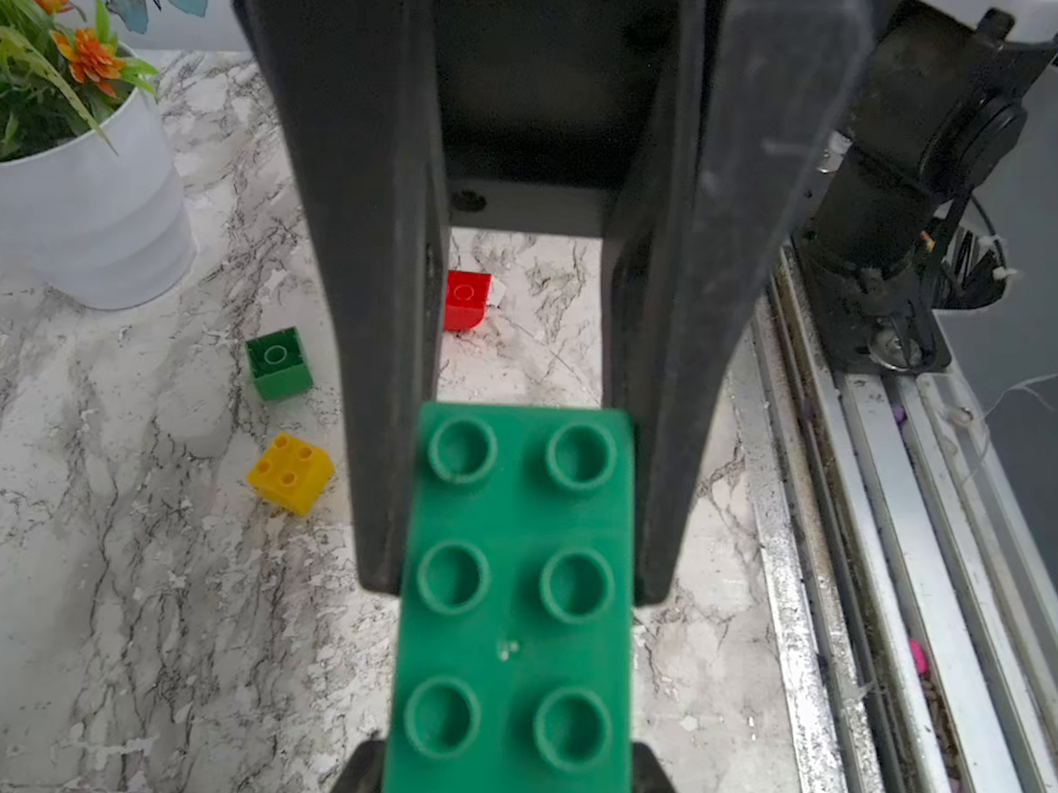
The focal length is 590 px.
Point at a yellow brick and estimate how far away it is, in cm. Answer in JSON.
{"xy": [292, 470], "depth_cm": 31.4}
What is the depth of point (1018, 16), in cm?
25.2
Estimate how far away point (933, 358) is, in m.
0.354
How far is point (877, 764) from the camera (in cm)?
27.5
